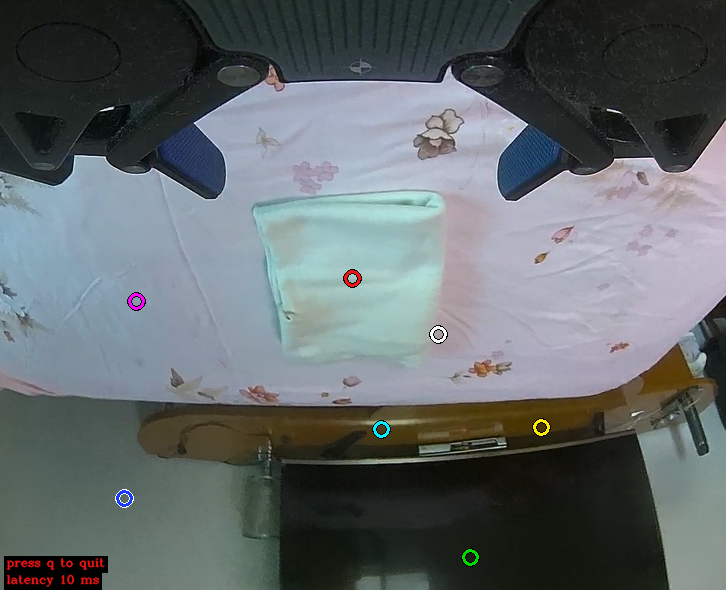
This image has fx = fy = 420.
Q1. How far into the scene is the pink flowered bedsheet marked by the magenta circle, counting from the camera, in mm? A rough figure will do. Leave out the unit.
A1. 488

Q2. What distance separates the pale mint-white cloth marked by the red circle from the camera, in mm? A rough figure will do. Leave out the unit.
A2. 431

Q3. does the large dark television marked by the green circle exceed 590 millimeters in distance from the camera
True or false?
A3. True.

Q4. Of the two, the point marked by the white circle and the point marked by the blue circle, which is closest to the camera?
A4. point marked by the white circle

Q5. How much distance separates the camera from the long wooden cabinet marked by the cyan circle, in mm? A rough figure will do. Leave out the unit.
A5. 1056

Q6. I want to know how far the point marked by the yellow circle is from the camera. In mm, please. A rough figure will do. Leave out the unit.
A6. 1165

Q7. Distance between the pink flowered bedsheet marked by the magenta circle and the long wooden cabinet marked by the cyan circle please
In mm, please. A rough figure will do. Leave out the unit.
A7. 748

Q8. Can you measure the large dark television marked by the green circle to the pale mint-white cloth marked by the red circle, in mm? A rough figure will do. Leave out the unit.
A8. 921

